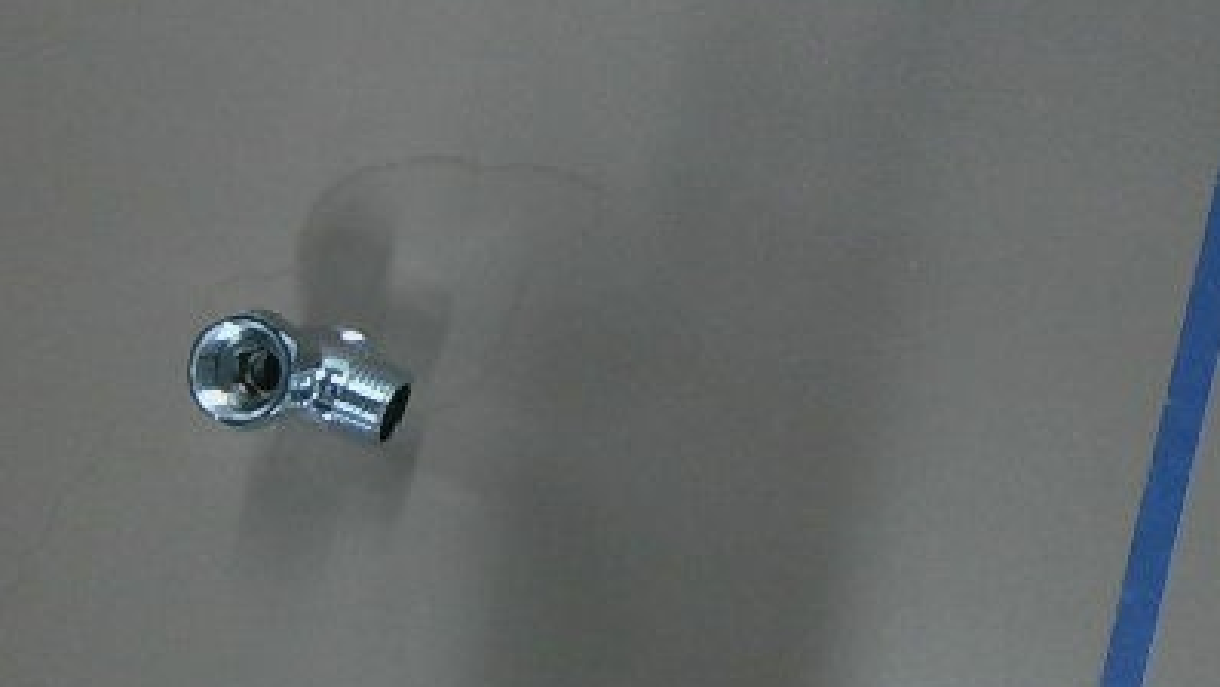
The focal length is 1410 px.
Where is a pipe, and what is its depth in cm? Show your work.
Pixel: (295, 384)
Edges: (188, 365), (407, 384)
Size in the image = sqrt((407 - 188)^2 + (384 - 365)^2) = 220 px
True size ≈ 4.8 cm
Depth = focal length * true size / size in the image = 1410 * 4.8 / 220 = 30.8 cm
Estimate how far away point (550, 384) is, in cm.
36.2
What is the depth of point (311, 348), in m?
0.32
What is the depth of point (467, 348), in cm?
36.4
